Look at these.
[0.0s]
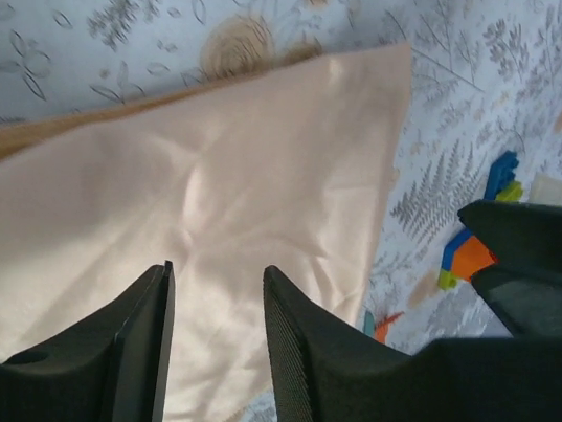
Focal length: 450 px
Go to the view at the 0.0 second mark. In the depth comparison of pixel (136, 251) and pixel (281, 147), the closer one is pixel (136, 251).
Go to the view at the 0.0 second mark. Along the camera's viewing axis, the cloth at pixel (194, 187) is 0.196m out.
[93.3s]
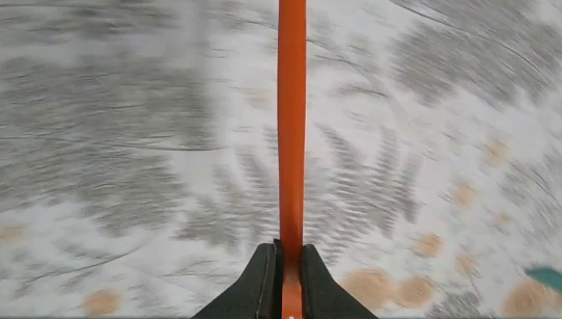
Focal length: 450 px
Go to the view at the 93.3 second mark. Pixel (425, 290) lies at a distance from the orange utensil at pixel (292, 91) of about 0.246m.
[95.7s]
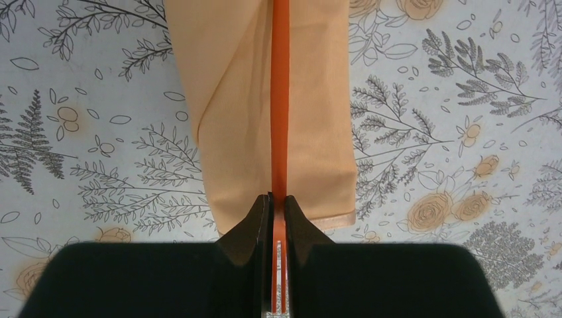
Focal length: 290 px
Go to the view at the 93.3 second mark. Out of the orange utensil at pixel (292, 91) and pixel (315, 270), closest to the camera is pixel (315, 270).
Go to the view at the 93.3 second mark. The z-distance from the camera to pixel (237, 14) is 0.236m.
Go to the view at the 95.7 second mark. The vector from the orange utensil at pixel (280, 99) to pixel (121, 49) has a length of 0.080m.
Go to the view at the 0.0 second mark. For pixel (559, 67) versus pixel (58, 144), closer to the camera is pixel (58, 144).
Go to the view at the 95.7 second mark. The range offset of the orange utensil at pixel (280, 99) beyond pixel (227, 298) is 0.093m.
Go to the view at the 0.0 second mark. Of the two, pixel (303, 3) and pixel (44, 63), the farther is pixel (303, 3).
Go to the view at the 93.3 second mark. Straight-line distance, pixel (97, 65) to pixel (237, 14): 0.076m.
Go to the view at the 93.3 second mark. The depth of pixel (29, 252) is 0.256m.
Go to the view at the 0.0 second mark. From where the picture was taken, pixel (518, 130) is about 0.478m away.
